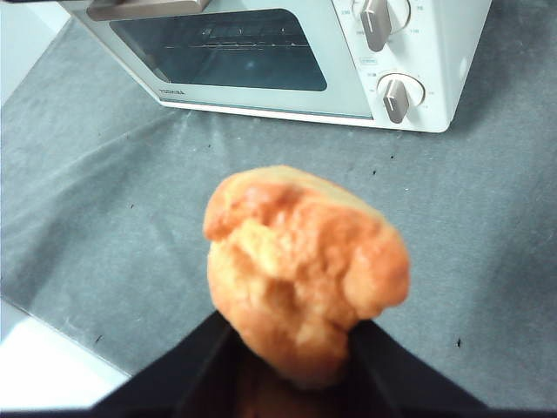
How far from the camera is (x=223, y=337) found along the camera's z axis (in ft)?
0.297

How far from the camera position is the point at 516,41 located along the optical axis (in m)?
0.379

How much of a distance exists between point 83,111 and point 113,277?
0.329 meters

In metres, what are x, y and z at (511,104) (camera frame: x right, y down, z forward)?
(0.201, -0.092, 0.352)

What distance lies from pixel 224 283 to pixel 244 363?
24 millimetres

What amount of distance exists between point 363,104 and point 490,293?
0.184 meters

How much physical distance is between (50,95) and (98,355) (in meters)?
0.520

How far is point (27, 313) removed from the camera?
47.9cm

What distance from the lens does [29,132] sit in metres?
0.675

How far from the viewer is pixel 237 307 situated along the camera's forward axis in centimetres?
8.7

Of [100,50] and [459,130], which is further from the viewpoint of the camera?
[100,50]

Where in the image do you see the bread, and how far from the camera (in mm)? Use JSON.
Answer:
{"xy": [305, 271], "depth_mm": 86}

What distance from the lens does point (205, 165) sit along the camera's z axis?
1.548 ft

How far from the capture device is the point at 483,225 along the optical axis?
1.034ft

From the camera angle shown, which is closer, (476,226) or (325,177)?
(476,226)

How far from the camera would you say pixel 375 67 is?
0.964ft

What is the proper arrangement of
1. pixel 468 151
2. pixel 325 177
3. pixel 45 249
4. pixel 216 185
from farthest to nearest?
pixel 45 249, pixel 216 185, pixel 325 177, pixel 468 151

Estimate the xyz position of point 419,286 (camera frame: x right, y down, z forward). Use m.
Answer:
(0.106, 0.063, 0.313)
